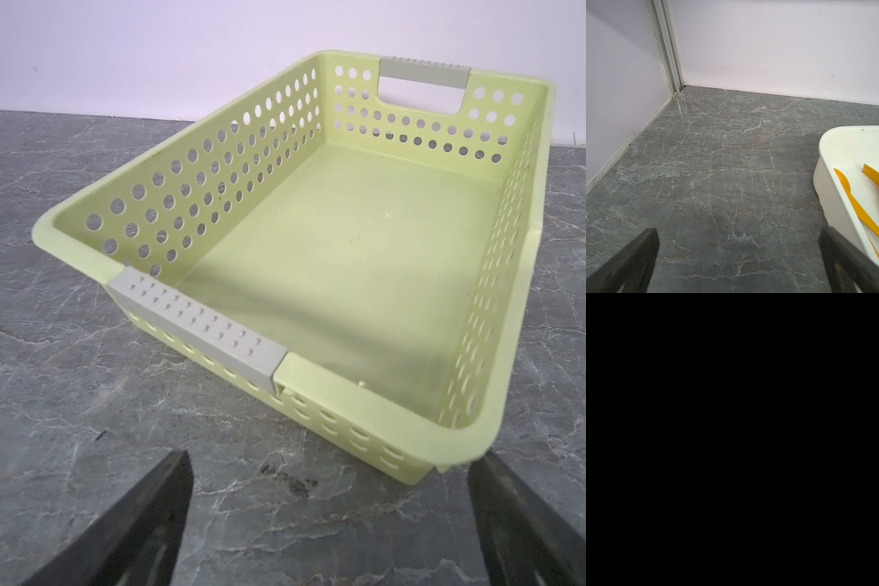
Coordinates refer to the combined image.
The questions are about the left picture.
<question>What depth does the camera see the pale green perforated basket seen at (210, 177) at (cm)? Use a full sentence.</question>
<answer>From the look of it, the pale green perforated basket seen at (210, 177) is 24.1cm from the camera.</answer>
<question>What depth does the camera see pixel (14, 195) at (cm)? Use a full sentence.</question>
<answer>From the look of it, pixel (14, 195) is 35.3cm from the camera.</answer>
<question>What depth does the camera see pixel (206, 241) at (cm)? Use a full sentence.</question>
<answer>From the look of it, pixel (206, 241) is 25.7cm from the camera.</answer>
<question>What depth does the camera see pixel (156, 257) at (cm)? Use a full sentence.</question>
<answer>From the look of it, pixel (156, 257) is 22.5cm from the camera.</answer>
